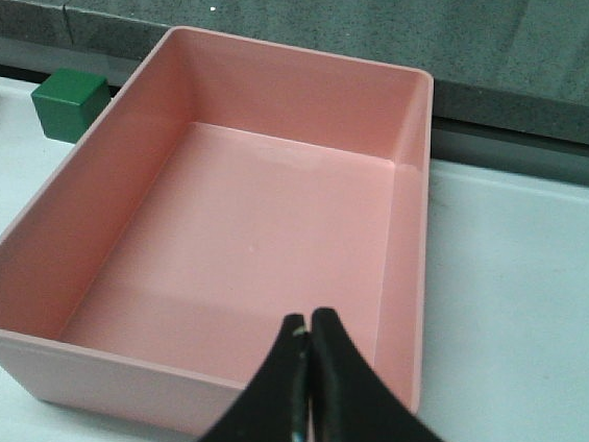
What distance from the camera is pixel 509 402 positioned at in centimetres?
36.1

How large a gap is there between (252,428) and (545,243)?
462mm

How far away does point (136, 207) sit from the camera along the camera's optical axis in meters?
0.45

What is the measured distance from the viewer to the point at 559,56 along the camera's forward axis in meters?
0.51

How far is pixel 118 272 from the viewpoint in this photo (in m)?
0.40

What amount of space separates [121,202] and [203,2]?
23.2cm

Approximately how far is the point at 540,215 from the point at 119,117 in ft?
1.28

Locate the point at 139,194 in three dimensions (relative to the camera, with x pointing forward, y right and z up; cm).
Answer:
(44.9, -13.5, 2.3)

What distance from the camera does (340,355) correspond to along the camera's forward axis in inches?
3.59

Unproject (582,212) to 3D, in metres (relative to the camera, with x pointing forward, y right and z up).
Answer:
(0.501, 0.282, 0.009)

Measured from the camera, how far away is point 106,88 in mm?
499

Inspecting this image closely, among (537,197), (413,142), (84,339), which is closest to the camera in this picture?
(84,339)

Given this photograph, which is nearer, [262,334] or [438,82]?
[262,334]

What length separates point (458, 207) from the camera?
48.8 cm

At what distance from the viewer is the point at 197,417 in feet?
0.97

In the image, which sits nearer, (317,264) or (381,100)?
(317,264)

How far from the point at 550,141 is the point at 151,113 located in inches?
14.81

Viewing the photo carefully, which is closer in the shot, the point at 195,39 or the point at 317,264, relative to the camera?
the point at 317,264

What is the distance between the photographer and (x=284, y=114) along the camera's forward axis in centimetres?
50.8

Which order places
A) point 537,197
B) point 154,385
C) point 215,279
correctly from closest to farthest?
point 154,385 < point 215,279 < point 537,197

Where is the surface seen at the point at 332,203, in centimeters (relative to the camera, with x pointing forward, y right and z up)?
(47.4, 3.5, 1.6)

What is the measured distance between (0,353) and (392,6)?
0.49m

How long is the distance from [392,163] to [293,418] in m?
0.47
